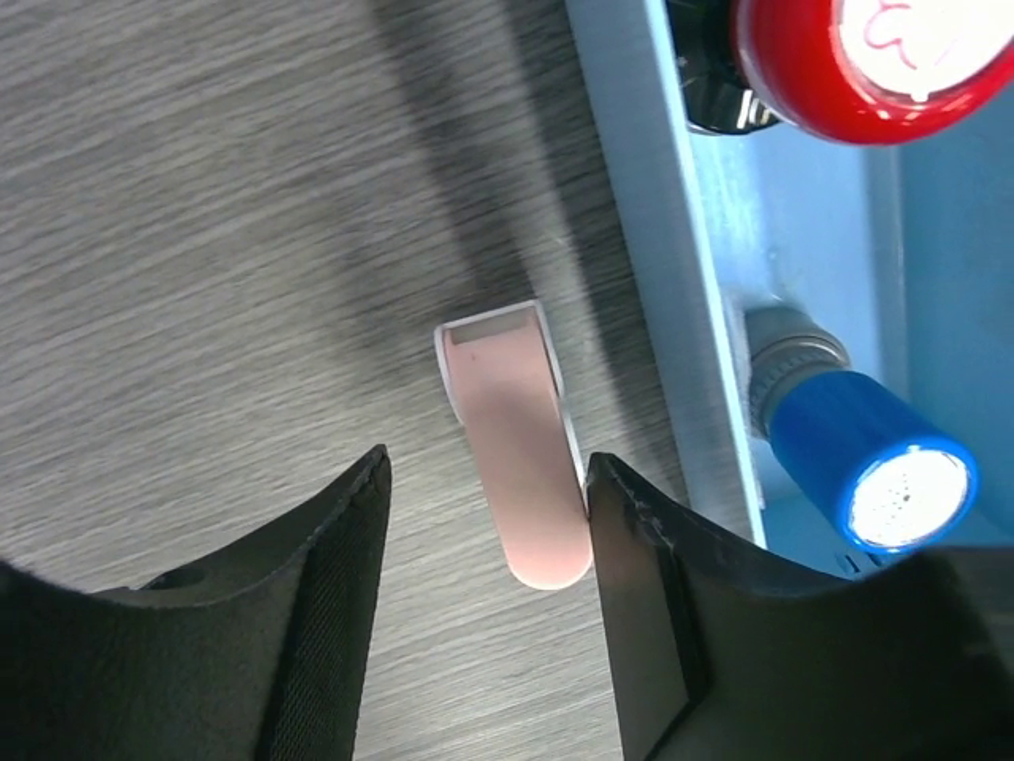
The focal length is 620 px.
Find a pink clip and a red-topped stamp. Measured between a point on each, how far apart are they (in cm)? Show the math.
Pink clip: at (510, 452), depth ≈ 14.1 cm
Red-topped stamp: at (872, 57), depth ≈ 7.2 cm
Offset in the image plane ≈ 6.9 cm
Depth offset = 14.1 - 7.2 = 6.9 cm
Straight-line distance = √(offset in the image plane² + depth offset²) = √(6.9² + 6.9²) = 9.8 cm
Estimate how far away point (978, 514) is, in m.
0.157
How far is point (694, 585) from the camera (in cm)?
7.1
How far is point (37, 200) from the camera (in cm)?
14.1
